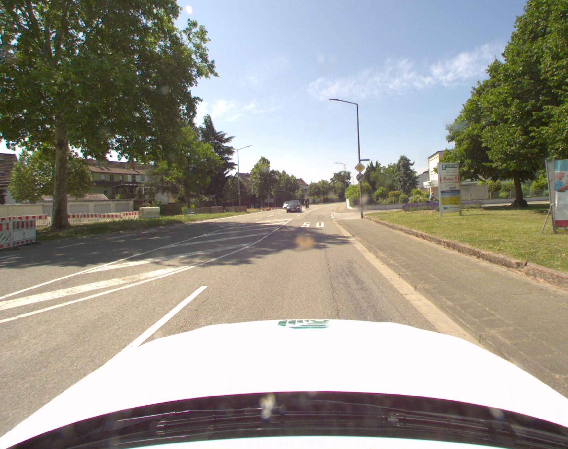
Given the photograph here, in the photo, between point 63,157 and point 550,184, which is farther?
point 63,157

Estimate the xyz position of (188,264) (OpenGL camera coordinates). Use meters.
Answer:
(-2.40, -0.97, -8.20)

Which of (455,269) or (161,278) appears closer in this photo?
(455,269)

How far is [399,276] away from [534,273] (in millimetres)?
2216

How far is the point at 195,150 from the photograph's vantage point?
44.5 m

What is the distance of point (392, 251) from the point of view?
8.76 meters

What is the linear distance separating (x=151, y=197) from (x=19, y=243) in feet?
166

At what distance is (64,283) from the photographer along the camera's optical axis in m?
6.40

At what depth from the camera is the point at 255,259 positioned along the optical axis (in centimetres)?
858

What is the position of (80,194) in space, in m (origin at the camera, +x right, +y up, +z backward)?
(-19.59, 2.99, -31.25)

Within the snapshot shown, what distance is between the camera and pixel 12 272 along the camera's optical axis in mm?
7710

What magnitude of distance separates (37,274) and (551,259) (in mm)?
10353

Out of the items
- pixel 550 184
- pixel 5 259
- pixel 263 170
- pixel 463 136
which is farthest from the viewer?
pixel 263 170

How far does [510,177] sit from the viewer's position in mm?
20949

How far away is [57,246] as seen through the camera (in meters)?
13.1

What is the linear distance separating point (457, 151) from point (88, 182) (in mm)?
33280

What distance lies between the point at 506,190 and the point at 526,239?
38989 mm

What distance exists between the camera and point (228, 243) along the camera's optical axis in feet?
40.1

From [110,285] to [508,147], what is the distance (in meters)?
17.2

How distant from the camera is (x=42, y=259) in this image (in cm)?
976

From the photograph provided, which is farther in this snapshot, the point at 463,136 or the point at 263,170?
the point at 263,170

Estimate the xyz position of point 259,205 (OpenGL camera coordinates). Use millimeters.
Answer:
(-5710, 4640, -75054)

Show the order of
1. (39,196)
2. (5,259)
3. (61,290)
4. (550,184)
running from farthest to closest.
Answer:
(39,196), (5,259), (550,184), (61,290)
